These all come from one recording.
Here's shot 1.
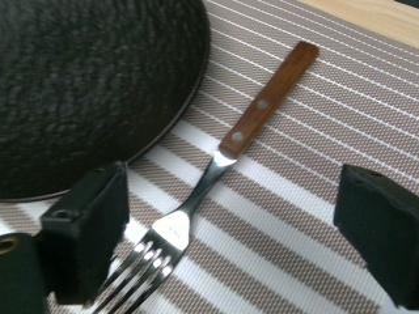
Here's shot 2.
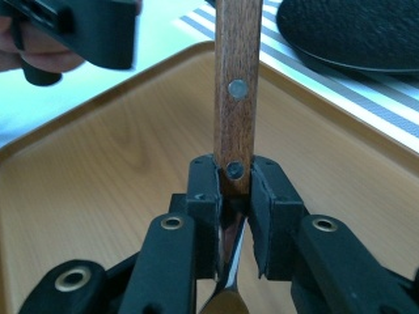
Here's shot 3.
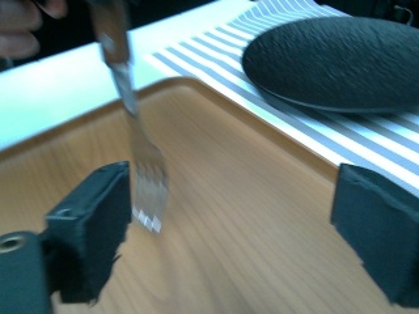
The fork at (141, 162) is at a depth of 24.2 centimetres.
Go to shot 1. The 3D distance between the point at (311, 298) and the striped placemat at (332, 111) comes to 11.1 centimetres.
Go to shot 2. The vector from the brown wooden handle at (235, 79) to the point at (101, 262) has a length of 15.9 centimetres.
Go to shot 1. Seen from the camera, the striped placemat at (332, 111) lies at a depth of 18.3 centimetres.
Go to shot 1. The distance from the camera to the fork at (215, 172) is 16.9 centimetres.
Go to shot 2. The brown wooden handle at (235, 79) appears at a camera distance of 7.9 centimetres.
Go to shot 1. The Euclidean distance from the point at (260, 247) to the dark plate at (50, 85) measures 17.6 centimetres.
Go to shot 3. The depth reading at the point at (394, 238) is 7.0 centimetres.
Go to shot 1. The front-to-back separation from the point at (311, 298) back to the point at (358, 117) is 3.7 centimetres.
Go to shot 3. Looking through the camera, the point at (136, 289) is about 16.7 centimetres away.
